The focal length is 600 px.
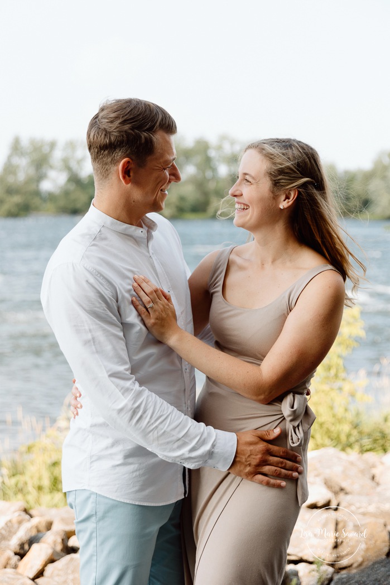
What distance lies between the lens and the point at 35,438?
6613 millimetres

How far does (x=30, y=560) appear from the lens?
9.34 ft

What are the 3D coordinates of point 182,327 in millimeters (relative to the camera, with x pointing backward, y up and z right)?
(-1938, -113, -40)

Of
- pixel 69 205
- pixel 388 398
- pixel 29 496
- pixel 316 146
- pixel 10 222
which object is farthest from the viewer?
pixel 10 222

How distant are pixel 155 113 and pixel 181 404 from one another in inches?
35.0

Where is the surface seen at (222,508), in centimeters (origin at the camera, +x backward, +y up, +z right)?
(-184, -66, 8)

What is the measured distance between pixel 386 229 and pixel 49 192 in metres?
18.4

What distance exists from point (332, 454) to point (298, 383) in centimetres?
229

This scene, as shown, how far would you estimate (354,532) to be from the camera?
2.98 m

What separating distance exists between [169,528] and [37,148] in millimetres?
39603

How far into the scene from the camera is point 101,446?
1746 millimetres

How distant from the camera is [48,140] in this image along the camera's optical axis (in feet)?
129

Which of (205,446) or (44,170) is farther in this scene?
(44,170)

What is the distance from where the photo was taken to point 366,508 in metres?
3.20

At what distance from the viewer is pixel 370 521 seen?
3027 millimetres

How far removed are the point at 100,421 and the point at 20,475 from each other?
115 inches

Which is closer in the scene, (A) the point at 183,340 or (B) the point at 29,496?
(A) the point at 183,340

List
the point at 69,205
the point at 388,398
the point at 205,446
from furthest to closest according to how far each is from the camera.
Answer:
1. the point at 69,205
2. the point at 388,398
3. the point at 205,446

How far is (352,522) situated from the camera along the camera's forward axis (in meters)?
3.04

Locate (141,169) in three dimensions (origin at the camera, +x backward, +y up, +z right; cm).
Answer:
(-176, 36, -16)

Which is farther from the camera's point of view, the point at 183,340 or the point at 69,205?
the point at 69,205

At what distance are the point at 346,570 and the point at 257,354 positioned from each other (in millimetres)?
1601

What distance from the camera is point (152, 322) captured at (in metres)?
1.73
